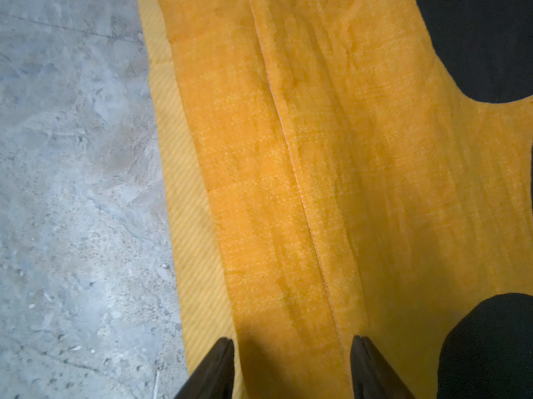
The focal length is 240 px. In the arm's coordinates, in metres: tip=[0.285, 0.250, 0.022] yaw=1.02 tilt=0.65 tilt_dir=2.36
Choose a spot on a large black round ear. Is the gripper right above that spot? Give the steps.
Large black round ear: at (511, 46)
Spot straight below the gripper: (283, 347)
Offset right in the image ≈ 0.133 m
Offset up in the image ≈ 0.150 m
Image right, in the arm's axes = (cos(yaw), sin(yaw)) = (cos(1.02), sin(1.02)) = (0.523, 0.852)
Image up, in the arm's axes = (-sin(yaw), cos(yaw)) = (-0.852, 0.523)
Move = offset right · image right + offset up · image up = 0.133 · (0.523, 0.852) + 0.150 · (-0.852, 0.523) = (-0.058, 0.192) m
Goal = tip + move = (0.285, 0.250) + (-0.058, 0.192) = (0.227, 0.442) m
Length of the move = √((-0.058)² + 0.192²) = 0.201 m
Lined up (within 0.02 m)? 0.201 ≥ 0.02, so no
